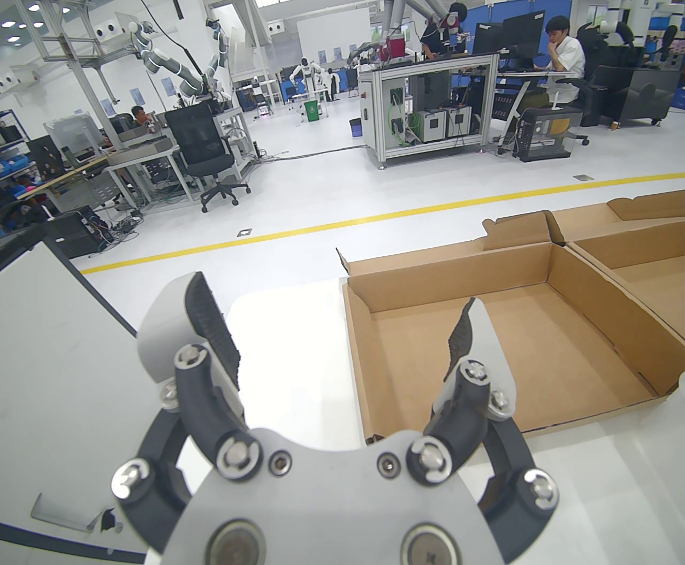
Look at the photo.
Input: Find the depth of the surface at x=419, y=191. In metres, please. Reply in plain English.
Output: Its depth is about 2.31 meters.
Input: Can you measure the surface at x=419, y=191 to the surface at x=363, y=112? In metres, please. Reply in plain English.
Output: That's roughly 1.42 meters.
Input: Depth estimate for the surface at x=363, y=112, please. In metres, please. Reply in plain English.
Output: Roughly 2.96 meters.
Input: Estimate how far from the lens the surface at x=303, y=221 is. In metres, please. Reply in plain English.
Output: Somewhere near 2.27 meters.
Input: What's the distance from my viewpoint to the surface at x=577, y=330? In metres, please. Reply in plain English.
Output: About 0.32 meters.
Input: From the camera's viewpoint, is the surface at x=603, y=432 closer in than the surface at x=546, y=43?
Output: yep
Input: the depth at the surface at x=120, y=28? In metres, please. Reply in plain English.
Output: 2.98 meters from the camera.
